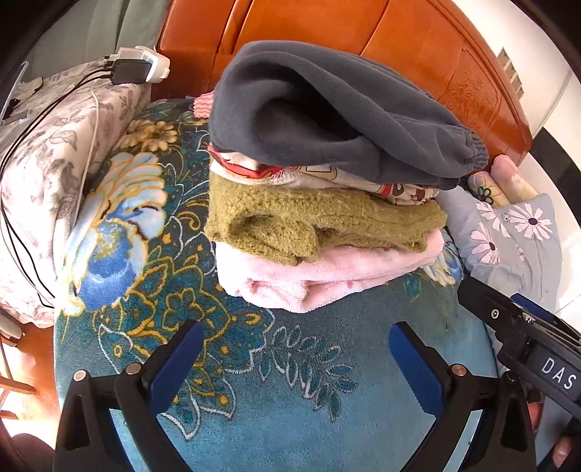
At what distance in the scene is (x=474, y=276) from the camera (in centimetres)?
36.0

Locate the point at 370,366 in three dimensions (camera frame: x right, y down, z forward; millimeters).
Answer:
(79, 115, 200)

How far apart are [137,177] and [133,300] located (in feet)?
0.50

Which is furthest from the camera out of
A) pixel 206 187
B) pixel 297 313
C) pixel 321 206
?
pixel 206 187

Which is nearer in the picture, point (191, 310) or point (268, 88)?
point (268, 88)

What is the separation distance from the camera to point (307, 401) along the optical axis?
0.528ft

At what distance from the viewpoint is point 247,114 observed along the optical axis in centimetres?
6.1

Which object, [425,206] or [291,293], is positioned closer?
[291,293]

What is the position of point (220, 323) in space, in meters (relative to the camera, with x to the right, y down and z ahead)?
(-0.061, 0.057, 0.172)

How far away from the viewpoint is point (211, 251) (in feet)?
0.67

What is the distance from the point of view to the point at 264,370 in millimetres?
165

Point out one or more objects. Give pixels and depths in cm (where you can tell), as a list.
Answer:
- power strip (158, 65)
- grey floral quilt (47, 174)
- plush teal blanket (291, 381): 16.6 cm

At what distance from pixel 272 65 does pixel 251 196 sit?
2.53 inches

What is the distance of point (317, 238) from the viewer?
0.440ft

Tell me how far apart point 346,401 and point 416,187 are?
21.0cm

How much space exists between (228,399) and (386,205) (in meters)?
0.20

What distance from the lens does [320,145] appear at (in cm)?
8.6

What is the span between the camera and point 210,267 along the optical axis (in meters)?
0.20
